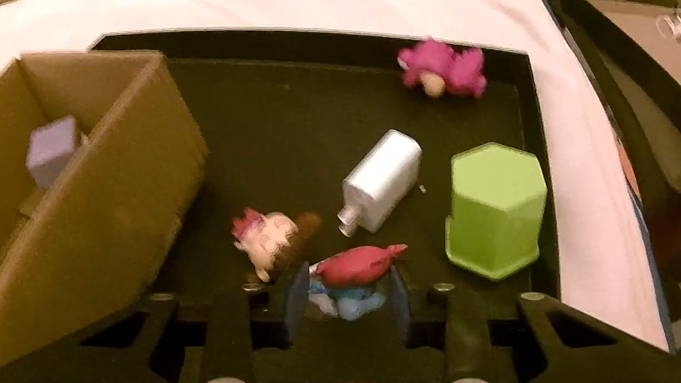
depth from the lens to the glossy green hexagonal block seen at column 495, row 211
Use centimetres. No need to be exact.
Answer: 17 centimetres
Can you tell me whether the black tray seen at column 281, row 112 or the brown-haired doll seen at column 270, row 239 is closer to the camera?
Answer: the brown-haired doll
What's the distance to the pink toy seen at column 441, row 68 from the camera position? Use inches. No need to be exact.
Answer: 11 inches
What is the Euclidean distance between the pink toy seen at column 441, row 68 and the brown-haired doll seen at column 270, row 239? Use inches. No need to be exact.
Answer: 7 inches
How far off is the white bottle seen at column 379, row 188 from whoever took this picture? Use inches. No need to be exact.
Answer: 8 inches
